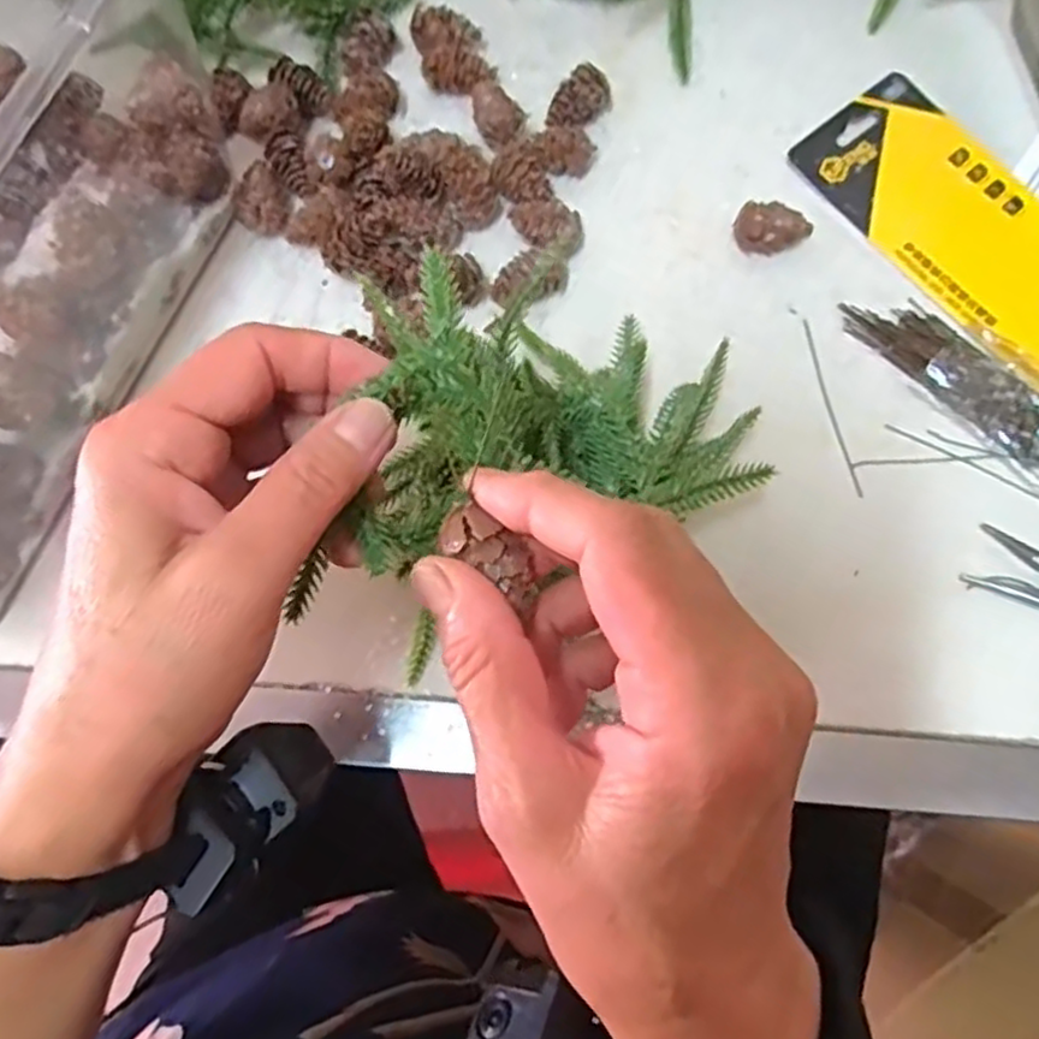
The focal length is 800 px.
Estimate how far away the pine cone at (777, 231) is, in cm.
38.0
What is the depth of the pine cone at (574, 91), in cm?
40.2
